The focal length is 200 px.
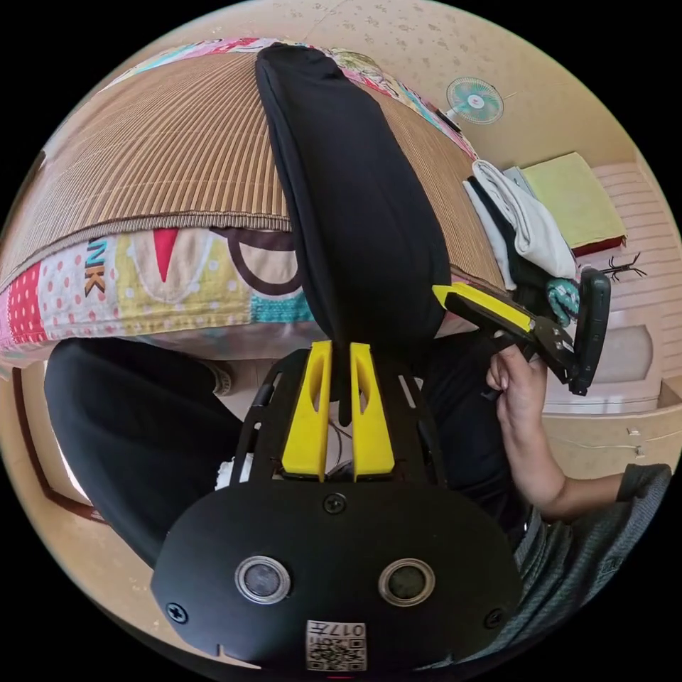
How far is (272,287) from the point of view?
181 millimetres

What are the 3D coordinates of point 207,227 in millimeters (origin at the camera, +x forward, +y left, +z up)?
(134, 123, 107)

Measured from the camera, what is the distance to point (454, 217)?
0.38 m

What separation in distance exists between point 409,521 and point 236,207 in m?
0.24

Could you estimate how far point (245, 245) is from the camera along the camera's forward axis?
0.505 ft

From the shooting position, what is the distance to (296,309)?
20.5cm

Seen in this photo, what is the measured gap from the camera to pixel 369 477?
0.06 metres

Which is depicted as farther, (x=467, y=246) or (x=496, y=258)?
(x=496, y=258)

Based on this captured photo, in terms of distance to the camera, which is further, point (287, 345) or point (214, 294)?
point (287, 345)

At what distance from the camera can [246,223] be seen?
0.15 meters

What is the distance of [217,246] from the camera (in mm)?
142

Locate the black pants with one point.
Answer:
(348,199)

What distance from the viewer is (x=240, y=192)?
0.476 ft

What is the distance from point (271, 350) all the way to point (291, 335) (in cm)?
5.4

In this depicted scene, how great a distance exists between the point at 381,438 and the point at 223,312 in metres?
0.18

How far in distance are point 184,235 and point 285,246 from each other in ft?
0.32

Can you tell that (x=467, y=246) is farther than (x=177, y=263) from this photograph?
Yes

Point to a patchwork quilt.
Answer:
(156, 284)

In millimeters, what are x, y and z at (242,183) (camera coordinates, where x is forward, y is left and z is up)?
(146, 105, 167)
